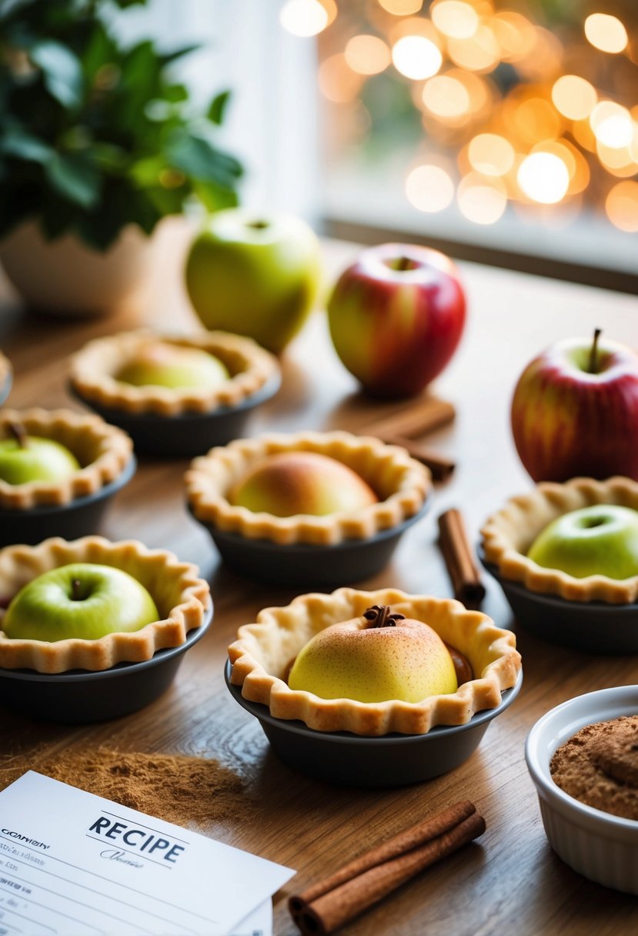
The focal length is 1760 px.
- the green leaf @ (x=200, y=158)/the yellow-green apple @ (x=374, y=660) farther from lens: the green leaf
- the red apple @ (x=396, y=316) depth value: 994 mm
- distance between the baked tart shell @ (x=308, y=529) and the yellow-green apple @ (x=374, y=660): 130 mm
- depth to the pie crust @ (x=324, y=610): 750 mm
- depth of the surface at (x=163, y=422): 950 mm
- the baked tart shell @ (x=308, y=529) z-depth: 811 mm
